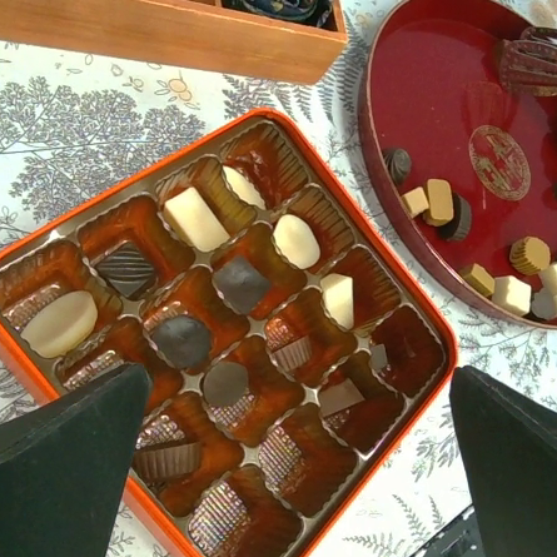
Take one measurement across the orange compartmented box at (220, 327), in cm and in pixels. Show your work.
Actual size ≈ 18.3 cm
Edges: (105, 192), (358, 489)
Size in pixels = √((358 − 105)² + (489 − 192)²) = 390 px
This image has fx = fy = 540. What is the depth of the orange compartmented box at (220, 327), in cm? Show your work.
Distance = focal length × actual size / size in pixels = 540 × 18.3 / 390 = 25.3 cm
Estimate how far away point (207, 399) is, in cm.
26.2
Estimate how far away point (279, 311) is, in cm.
29.7
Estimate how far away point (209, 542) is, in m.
0.259
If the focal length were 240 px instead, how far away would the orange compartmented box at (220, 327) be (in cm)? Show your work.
Distance = focal length × actual size / size in pixels = 240 × 18.3 / 390 = 11.3 cm
